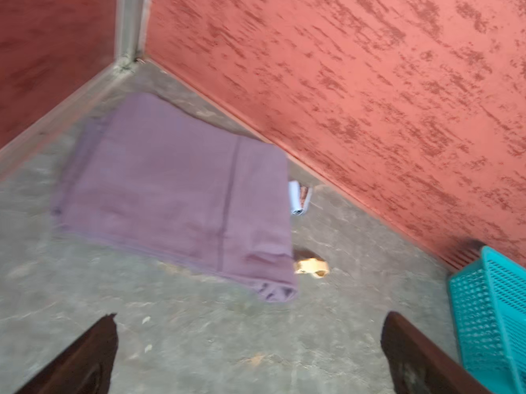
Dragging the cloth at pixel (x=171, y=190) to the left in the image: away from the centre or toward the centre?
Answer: Away from the centre.
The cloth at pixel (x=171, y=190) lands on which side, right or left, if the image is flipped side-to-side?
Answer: Right.
